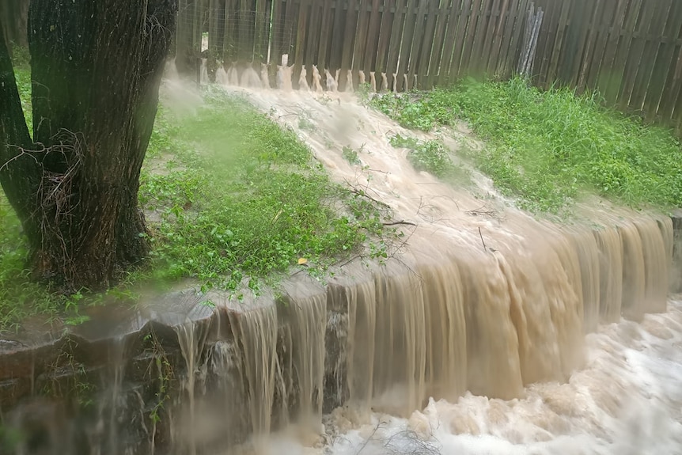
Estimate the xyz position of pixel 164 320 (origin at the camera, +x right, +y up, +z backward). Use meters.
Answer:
(-1.21, -0.64, -3.99)

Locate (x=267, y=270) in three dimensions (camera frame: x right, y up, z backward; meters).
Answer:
(-0.59, -0.34, -4.68)

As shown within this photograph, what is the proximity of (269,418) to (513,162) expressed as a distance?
201 inches

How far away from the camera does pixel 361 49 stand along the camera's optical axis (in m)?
8.91

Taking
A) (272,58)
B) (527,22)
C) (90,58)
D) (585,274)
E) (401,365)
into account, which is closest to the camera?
(90,58)

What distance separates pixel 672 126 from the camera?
10078mm

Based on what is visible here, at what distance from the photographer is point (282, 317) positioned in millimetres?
4477

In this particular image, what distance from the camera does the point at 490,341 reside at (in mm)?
5730

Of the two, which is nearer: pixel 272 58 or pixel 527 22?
pixel 272 58

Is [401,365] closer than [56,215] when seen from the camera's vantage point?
No

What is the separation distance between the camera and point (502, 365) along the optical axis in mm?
5750

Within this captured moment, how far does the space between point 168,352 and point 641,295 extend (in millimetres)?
6166

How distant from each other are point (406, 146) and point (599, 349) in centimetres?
341

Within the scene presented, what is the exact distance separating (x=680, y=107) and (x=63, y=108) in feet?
32.8

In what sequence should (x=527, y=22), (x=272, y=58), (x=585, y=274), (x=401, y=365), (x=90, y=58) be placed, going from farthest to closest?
1. (x=527, y=22)
2. (x=272, y=58)
3. (x=585, y=274)
4. (x=401, y=365)
5. (x=90, y=58)

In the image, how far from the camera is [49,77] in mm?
3488

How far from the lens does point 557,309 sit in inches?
247

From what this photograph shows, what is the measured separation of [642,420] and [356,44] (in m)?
6.24

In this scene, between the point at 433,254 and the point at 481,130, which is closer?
the point at 433,254

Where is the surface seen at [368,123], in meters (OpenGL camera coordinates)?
(0.38, 1.45, -8.11)

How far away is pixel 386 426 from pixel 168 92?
4.72m

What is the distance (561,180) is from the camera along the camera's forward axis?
7914 millimetres

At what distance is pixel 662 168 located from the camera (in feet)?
29.0
